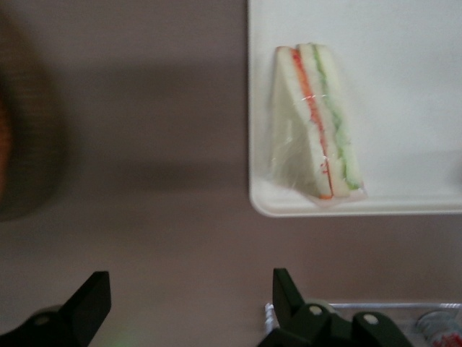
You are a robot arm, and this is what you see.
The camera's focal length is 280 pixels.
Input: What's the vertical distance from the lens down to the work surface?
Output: 29.6 cm
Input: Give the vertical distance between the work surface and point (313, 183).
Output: 4.3 cm
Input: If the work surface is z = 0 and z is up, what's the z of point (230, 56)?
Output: 0.0 cm
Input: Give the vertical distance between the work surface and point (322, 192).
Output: 5.1 cm
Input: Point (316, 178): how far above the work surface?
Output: 4.6 cm
